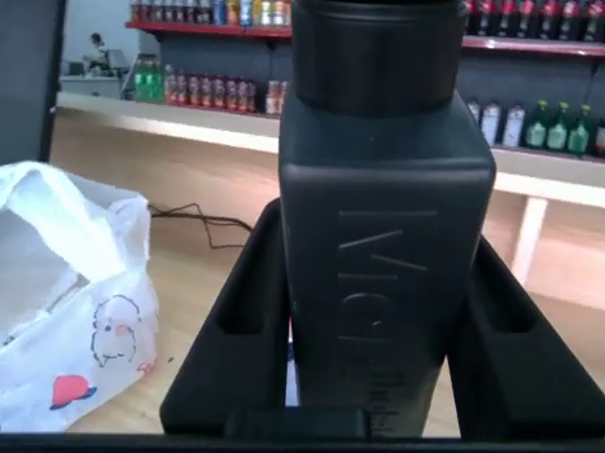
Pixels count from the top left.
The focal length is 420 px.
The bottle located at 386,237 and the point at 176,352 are 39.3 cm apart.
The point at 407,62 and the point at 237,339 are 5.5 cm apart.
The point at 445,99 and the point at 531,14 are 179.5 cm apart.
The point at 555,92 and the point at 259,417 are 197.3 cm apart.
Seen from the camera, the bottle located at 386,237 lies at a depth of 6.8 cm.
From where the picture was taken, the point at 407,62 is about 6.5 cm away.
